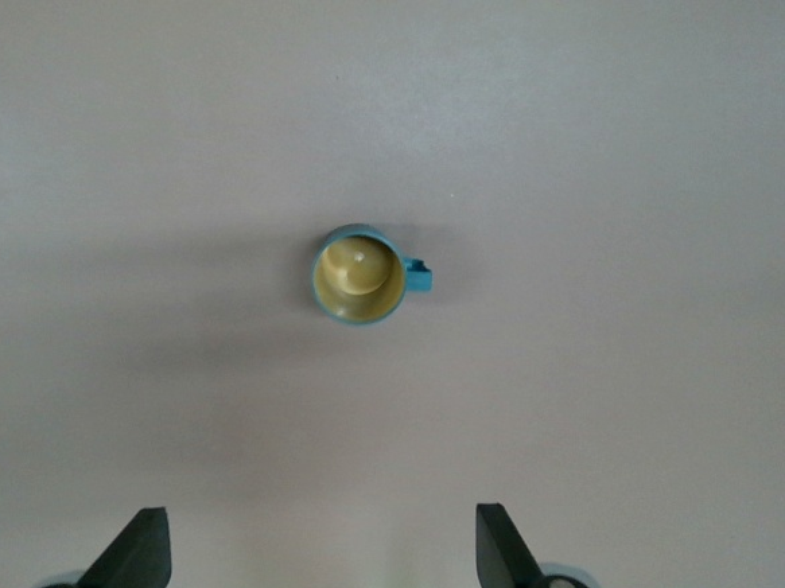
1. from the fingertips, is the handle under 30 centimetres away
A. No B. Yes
A. No
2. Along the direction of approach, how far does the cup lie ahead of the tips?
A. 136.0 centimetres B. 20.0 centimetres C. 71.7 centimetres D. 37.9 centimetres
D. 37.9 centimetres
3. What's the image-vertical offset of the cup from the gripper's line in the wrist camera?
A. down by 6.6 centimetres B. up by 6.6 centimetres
B. up by 6.6 centimetres
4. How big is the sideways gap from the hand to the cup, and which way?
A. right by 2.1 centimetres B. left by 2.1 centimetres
A. right by 2.1 centimetres
